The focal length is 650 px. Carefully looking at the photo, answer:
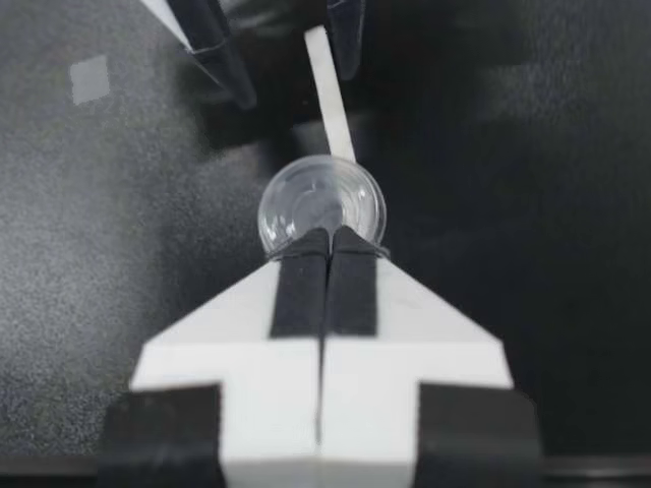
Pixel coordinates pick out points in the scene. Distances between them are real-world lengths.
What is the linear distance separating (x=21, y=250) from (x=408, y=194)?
0.175 metres

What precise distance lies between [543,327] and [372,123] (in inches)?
4.18

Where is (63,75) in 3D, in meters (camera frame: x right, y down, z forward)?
(-0.123, -0.085, 0.309)

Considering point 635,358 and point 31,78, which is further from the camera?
point 31,78

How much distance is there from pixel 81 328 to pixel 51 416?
38mm

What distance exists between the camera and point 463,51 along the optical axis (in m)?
0.267

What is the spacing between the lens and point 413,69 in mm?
270

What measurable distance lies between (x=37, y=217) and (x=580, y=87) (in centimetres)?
23.9

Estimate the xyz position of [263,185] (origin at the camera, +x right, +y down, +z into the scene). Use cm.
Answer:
(-2.5, -2.9, 27.4)

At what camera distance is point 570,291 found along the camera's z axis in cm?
23.8

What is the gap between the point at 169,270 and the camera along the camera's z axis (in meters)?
0.275

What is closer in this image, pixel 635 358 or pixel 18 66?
pixel 635 358

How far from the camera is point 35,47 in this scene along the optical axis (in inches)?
12.43

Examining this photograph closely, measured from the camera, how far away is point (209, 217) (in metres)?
0.277

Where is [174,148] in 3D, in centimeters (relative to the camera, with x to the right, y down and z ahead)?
(-6.6, -4.7, 28.8)

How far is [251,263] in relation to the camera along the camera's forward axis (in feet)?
0.878

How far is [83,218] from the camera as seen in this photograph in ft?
0.951

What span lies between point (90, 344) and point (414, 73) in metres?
0.178

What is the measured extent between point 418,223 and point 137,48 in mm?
157

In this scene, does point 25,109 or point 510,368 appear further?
point 25,109

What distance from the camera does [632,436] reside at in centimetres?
22.2
